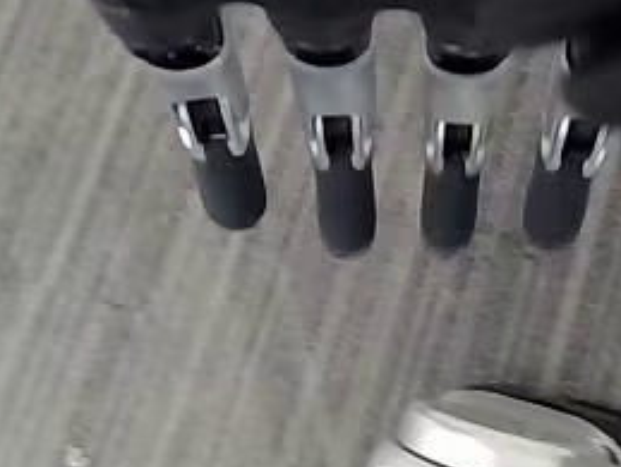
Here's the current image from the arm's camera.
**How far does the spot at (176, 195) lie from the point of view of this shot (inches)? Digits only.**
26.8

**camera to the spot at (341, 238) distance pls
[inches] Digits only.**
8.4

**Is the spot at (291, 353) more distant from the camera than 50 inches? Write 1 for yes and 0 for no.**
0

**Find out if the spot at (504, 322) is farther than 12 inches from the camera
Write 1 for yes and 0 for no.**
1

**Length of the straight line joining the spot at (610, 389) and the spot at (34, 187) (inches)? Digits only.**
21.1

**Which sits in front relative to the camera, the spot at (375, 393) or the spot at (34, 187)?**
spot at (375, 393)

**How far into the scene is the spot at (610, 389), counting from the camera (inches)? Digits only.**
21.5

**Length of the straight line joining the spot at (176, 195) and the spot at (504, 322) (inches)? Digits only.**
12.3

